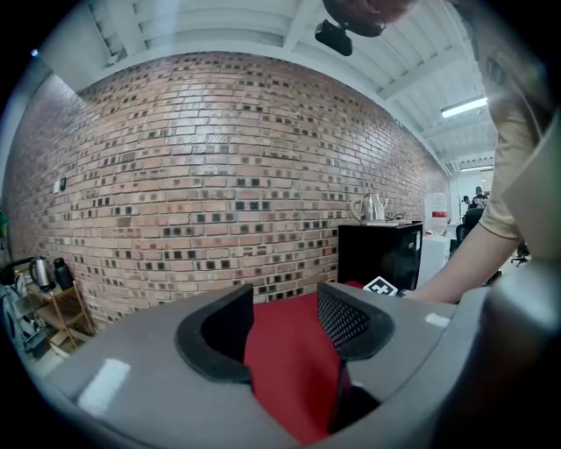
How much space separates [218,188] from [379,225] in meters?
0.795

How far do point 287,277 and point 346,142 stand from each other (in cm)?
104.3

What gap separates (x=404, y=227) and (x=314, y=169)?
0.579 metres

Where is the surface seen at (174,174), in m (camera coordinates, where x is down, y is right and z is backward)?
(-0.240, -0.528, -0.526)

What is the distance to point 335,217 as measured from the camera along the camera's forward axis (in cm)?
83.0

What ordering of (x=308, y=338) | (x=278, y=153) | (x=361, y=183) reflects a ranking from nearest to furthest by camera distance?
(x=308, y=338) < (x=278, y=153) < (x=361, y=183)

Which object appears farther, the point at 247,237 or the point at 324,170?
the point at 324,170

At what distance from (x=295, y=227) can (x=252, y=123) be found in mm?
649

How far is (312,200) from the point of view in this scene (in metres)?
0.770

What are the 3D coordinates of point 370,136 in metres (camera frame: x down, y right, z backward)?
(-0.803, 0.811, -0.953)

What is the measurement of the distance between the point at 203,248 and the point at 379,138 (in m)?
1.717

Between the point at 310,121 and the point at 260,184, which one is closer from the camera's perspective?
the point at 260,184

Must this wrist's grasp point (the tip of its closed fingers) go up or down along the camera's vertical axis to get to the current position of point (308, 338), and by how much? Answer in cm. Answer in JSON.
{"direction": "down", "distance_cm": 29.6}

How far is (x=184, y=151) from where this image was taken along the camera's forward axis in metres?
0.532

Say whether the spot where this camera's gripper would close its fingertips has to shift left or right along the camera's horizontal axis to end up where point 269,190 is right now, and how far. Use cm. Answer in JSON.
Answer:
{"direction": "left", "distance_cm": 7.4}

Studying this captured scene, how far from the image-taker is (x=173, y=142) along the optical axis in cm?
50.8

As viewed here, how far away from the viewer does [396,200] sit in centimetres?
109.8

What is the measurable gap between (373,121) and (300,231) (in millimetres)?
1388

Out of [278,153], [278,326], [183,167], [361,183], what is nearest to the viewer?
[278,326]

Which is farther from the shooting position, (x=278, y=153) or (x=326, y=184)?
(x=326, y=184)

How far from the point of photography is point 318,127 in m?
0.771

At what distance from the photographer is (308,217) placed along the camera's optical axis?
30.07 inches

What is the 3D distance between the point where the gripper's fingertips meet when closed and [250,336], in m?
0.396

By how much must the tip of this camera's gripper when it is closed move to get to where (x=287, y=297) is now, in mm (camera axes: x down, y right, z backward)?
(396, 22, -629)

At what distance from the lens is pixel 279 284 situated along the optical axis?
0.722 meters

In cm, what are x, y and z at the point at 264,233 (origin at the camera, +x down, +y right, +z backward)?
(5.3, -9.3, -68.5)

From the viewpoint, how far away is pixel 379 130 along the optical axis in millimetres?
1013
